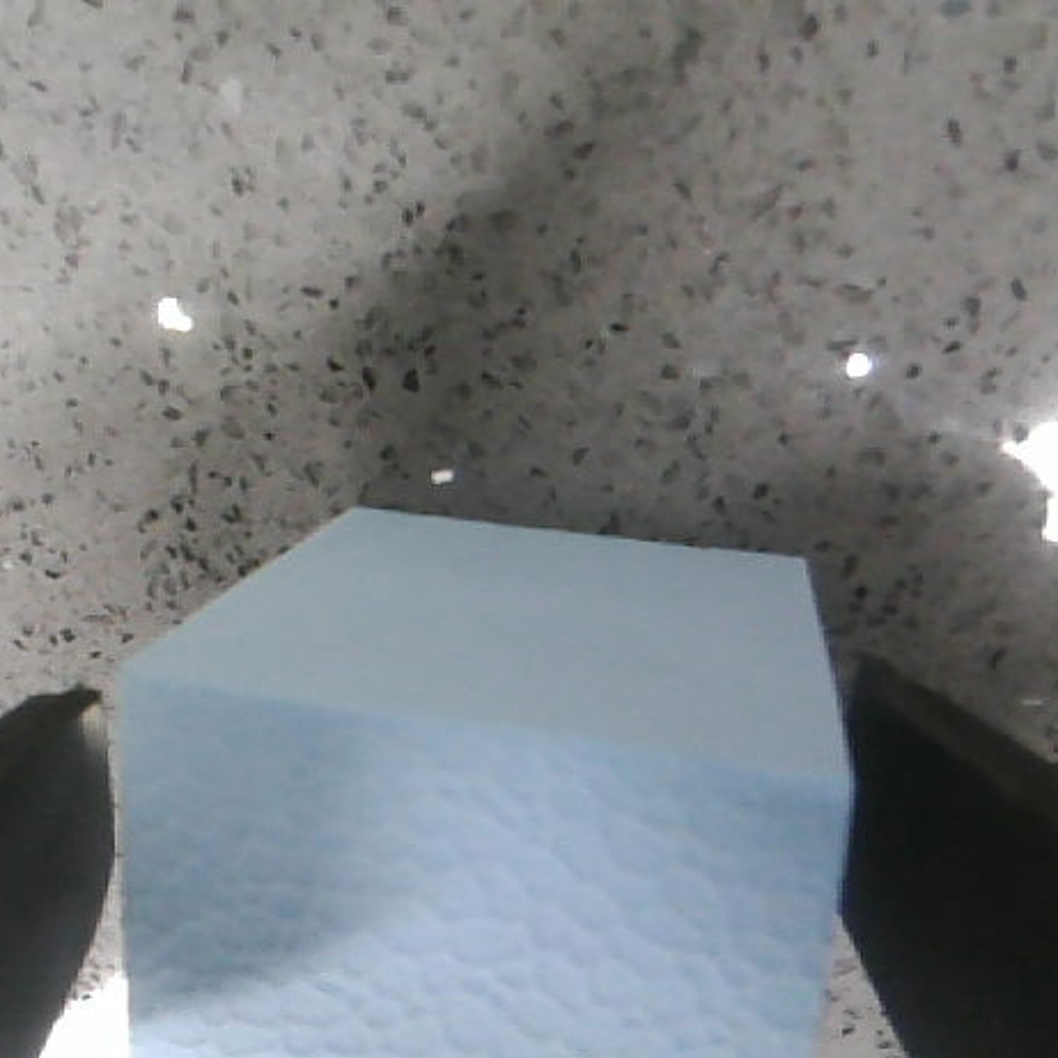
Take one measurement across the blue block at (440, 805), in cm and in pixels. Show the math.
Real size ≈ 5.9 cm
Opposite edges: (125, 805), (848, 805)
Size in pixels = 848 − 125 = 723 px
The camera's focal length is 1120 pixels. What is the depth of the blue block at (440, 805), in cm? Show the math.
Depth = focal length × real size ÷ size in pixels = 1120 × 5.9 ÷ 723 = 9.1 cm
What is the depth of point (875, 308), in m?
0.13
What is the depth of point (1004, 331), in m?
0.13
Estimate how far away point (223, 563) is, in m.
0.16
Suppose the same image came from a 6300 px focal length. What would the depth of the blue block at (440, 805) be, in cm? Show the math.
Depth = focal length × real size ÷ size in pixels = 6300 × 5.9 ÷ 723 = 51.4 cm
